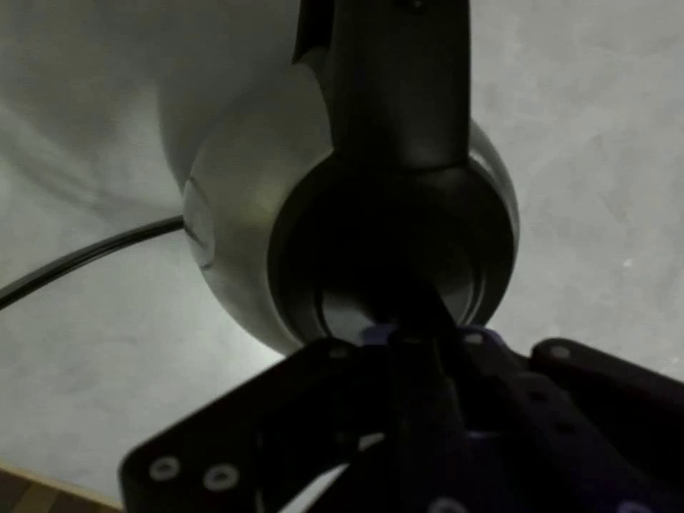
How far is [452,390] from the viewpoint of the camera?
10.1 centimetres

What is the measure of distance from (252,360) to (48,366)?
15.0cm

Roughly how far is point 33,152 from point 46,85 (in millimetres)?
45

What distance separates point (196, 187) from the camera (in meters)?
0.22

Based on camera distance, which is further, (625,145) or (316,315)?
(625,145)

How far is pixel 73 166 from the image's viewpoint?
352 mm

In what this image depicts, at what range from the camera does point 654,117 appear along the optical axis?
1.399ft

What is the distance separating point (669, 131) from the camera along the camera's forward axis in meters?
0.43

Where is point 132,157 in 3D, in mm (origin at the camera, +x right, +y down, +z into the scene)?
(-145, -69, 358)

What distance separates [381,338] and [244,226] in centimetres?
6.4

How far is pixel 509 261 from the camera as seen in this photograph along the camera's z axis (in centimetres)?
18.0

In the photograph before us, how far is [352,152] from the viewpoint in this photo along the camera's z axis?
16.1 centimetres

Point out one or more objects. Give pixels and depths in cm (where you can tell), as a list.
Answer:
- black cord [21, 288]
- black handle [402, 85]: 15.6 cm

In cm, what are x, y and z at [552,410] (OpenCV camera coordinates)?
(3.7, 2.8, 9.5)

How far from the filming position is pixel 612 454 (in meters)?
0.08

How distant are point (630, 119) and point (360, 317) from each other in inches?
14.19

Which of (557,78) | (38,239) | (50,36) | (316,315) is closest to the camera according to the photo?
(316,315)

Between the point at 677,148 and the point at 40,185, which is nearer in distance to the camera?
the point at 40,185
